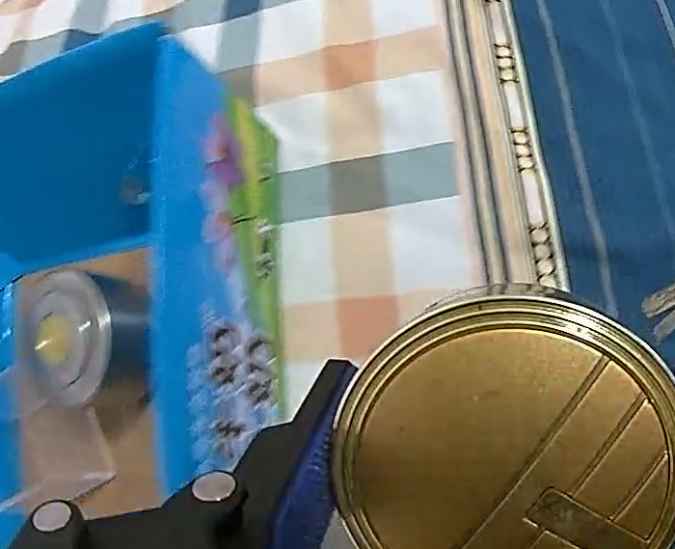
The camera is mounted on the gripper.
Depth reading at the plaid cloth near (336, 39) (mm)? Leave out the unit.
314
How far back from the lens is the round gold tin near (514, 458) (mm)? Leave out the unit.
91
Determine whether the silver-capped can near (66, 338) is located at a distance greater than 100 millimeters from the camera.
Yes
Find the depth of the spot at pixel (363, 244). Report lengths in mm. Leave out the unit.
282
What's the camera's distance to the spot at pixel (518, 352) (mm)? Leave out the unit.
93
Tell me how far into the scene the open blue box near (27, 193) sits, measured from the camera. Report lengths in mm. Leave out the unit.
297
For this image, is the spot at pixel (413, 208) less than 150 millimeters away from the camera?
No
Camera-to-spot at pixel (105, 228) range (mm)? Leave out the unit.
312
